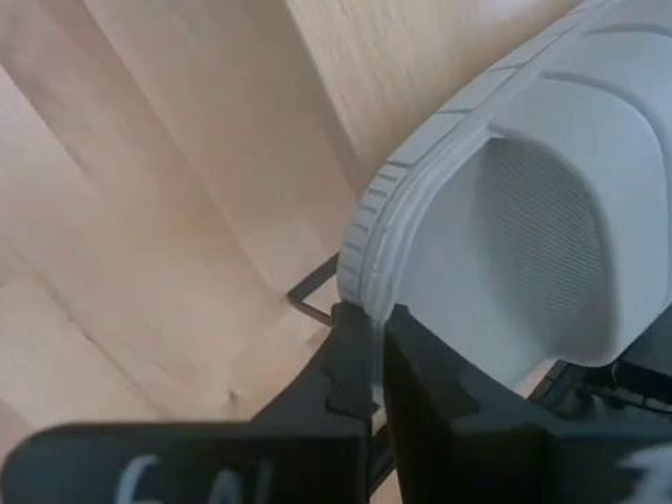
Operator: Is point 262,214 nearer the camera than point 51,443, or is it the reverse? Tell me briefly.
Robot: Should be point 51,443.
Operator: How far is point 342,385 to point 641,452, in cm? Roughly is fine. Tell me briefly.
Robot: It comes to 4 cm.
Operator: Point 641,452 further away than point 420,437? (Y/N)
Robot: N
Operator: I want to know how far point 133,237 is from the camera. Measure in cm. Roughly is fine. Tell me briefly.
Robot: Around 24 cm.
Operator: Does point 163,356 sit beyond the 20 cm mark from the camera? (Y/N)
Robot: Y
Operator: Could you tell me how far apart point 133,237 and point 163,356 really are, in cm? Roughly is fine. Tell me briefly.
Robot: I'd say 7 cm.
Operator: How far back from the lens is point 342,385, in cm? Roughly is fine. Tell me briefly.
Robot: 7 cm, roughly.
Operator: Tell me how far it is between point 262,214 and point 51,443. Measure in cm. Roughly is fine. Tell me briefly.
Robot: Close to 25 cm.
